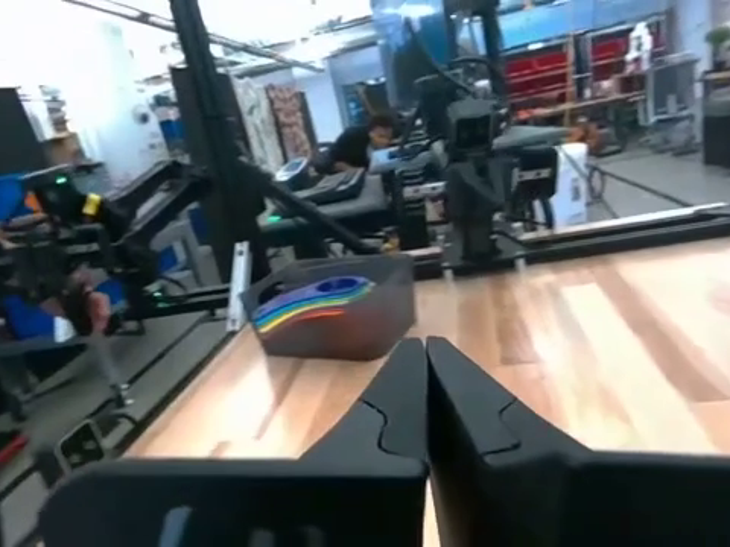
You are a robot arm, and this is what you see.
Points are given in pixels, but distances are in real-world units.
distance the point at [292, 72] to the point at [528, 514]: 219 inches
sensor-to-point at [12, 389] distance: 98 inches
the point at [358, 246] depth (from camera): 31 inches
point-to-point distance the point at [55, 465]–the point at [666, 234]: 31 inches
